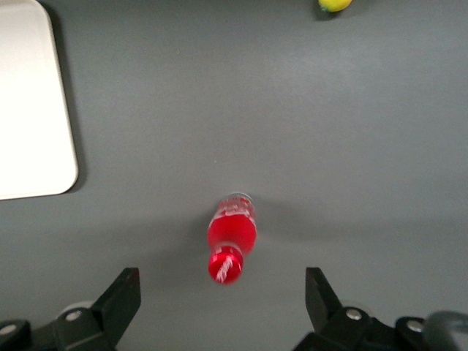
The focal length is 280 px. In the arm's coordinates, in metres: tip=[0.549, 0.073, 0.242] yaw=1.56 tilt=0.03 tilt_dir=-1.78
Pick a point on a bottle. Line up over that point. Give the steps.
Bottle: at (232, 235)
Where the gripper would land: (233, 206)
Error right in the picture ≈ 0.000 m
Error up in the picture ≈ -0.015 m
Picture right, in the arm's axes = (cos(yaw), sin(yaw)) = (cos(1.56), sin(1.56)) = (0.011, 1.000)
Picture up, in the arm's axes = (-sin(yaw), cos(yaw)) = (-1.000, 0.011)
Move = error right × picture right + error up × picture up = 0.000 × (0.011, 1.000) + (-0.015) × (-1.000, 0.011) = (0.015, 0.000) m
Goal = tip + move = (0.549, 0.073) + (0.015, 0.000) = (0.564, 0.073) m
Length of the move = √(0.015² + 0.000²) = 0.015 m
Already lined up (within 0.02 m)? 0.015 < 0.02, so yes
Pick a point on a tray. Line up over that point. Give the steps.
Tray: at (34, 110)
Where the gripper would land: (233, 206)
Error right in the picture ≈ -0.280 m
Error up in the picture ≈ 0.121 m
Picture right, in the arm's axes = (cos(yaw), sin(yaw)) = (cos(1.56), sin(1.56)) = (0.011, 1.000)
Picture up, in the arm's axes = (-sin(yaw), cos(yaw)) = (-1.000, 0.011)
Move = error right × picture right + error up × picture up = -0.280 × (0.011, 1.000) + 0.121 × (-1.000, 0.011) = (-0.124, -0.279) m
Goal = tip + move = (0.549, 0.073) + (-0.124, -0.279) = (0.425, -0.206) m
Length of the move = √((-0.124)² + (-0.279)²) = 0.305 m
Already lined up (within 0.02 m)? 0.305 ≥ 0.02, so no
